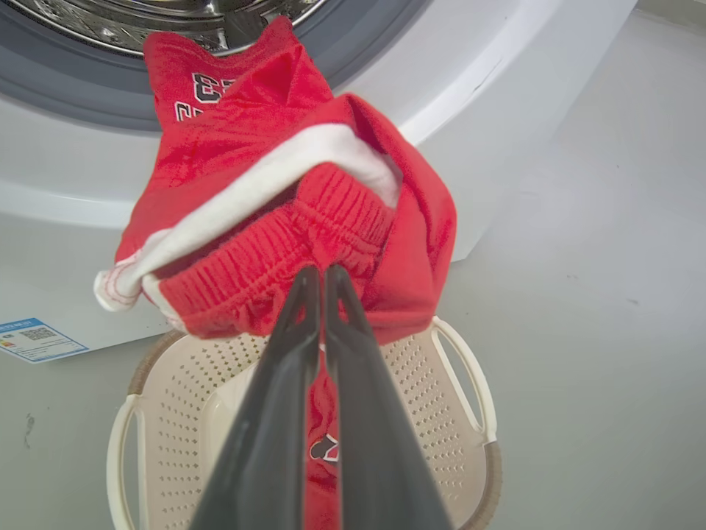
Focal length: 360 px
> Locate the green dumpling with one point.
The camera can't see the green dumpling from here.
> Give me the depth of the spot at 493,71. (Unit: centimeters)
about 27.0 centimeters
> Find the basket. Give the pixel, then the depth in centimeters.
443,397, 37.5 centimeters
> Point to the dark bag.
I can't answer that: there isn't a dark bag in the photo.
